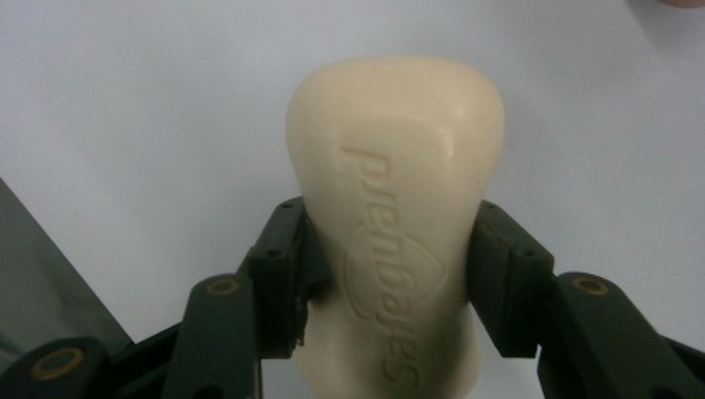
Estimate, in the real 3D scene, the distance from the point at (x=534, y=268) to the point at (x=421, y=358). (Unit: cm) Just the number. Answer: 3
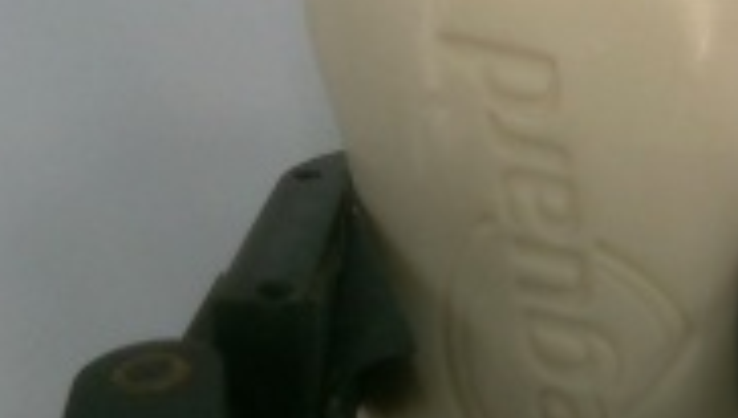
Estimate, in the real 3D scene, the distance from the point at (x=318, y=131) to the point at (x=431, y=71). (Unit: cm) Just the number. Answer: 6
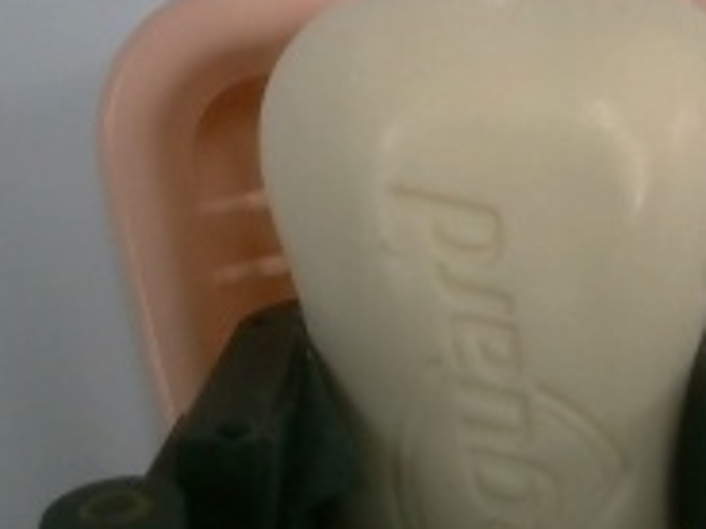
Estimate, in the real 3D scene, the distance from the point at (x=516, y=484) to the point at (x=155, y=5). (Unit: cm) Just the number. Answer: 10
